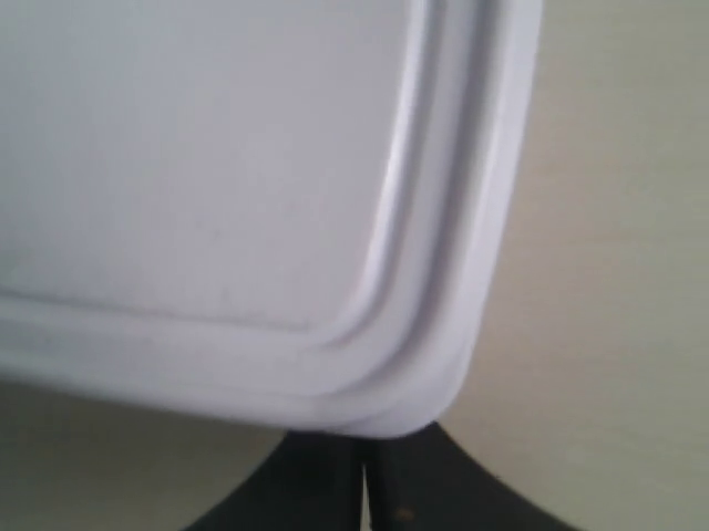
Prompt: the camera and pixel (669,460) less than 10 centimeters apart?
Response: no

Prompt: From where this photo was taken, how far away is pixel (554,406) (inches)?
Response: 5.6

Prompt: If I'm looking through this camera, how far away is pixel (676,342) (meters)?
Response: 0.133

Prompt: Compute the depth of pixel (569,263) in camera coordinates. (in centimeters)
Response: 13.9

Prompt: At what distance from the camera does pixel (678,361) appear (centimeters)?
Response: 13.3

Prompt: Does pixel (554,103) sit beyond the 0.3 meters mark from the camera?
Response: no

